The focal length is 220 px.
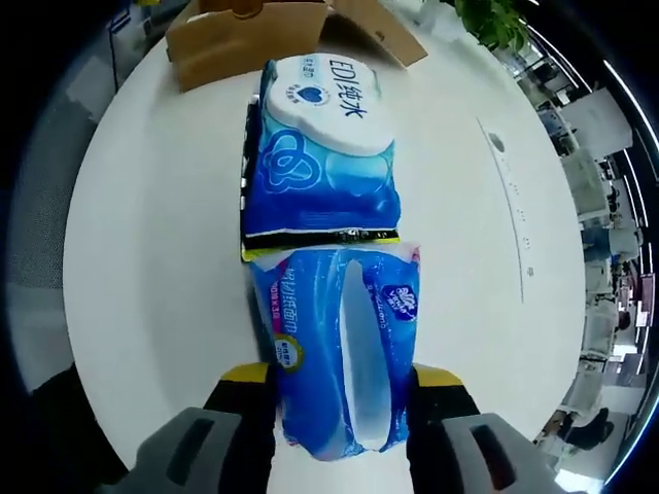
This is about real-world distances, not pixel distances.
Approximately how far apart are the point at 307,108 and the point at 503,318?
28.3cm

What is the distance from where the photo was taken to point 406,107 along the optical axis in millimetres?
196

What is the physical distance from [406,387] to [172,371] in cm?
16.3

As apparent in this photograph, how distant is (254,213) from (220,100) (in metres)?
0.154

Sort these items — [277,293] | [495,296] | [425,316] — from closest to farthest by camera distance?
[277,293] → [425,316] → [495,296]

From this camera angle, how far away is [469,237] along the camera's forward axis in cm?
19.7

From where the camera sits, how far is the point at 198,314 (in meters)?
0.127

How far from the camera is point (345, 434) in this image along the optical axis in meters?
0.078

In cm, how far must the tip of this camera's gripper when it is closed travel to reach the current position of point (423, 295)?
8.1

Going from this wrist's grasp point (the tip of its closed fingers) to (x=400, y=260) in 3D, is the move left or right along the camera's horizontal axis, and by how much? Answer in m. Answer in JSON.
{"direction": "right", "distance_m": 0.019}

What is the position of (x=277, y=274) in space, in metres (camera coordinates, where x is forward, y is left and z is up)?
(0.095, 0.028, -0.004)

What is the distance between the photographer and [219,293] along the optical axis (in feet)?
0.437

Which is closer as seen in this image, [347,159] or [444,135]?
[347,159]

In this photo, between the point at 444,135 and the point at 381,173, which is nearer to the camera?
the point at 381,173

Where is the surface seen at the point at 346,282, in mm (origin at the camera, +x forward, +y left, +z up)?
(95, -3, -8)

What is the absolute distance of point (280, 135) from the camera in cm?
9.3

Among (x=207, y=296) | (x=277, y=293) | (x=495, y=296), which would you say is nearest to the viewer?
(x=277, y=293)

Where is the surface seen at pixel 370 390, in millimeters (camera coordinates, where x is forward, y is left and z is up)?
(86, -13, -57)

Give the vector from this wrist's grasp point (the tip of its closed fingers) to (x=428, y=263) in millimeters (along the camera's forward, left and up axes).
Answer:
(52, -65, 56)

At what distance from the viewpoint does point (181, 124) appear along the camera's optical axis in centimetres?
13.0

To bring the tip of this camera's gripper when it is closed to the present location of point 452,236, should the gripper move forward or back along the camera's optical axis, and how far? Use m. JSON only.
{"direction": "forward", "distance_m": 0.063}

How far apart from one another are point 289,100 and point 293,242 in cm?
8.6

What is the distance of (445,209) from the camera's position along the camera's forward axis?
0.191 metres

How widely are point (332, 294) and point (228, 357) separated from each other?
0.328 ft

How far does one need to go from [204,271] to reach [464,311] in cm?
22.8

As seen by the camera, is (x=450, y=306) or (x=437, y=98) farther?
(x=437, y=98)

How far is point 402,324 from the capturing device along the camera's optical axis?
97 mm
